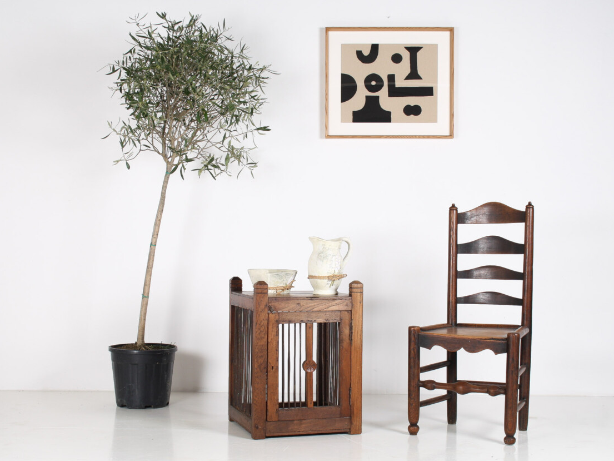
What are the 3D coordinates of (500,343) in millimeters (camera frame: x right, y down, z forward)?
(772, 451, 2298)

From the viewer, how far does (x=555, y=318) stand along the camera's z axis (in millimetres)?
3346

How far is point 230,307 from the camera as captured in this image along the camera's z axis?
2.79m

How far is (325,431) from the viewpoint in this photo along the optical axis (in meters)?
2.46

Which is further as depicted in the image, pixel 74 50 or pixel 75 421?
pixel 74 50

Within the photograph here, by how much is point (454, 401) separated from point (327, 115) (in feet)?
5.65

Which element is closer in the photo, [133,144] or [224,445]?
[224,445]

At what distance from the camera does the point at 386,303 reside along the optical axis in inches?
134

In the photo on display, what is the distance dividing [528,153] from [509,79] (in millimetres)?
449

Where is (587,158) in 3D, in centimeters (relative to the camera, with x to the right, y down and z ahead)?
(164, -42, 337)

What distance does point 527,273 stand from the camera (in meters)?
2.59

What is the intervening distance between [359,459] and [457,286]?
4.87ft

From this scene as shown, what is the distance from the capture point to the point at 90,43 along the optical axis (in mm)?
3427

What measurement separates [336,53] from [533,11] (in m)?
1.19

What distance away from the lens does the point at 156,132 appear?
304cm

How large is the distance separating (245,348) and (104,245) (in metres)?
1.31

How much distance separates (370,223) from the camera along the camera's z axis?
341cm

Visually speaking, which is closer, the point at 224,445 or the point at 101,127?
the point at 224,445

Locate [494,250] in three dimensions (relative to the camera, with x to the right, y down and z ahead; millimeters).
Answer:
(879, 94, 2697)

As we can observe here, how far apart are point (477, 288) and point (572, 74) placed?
1377 millimetres

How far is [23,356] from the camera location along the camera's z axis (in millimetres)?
3365
